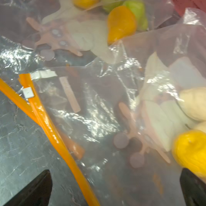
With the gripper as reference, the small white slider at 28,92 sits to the left.
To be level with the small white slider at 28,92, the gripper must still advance 10 centimeters.
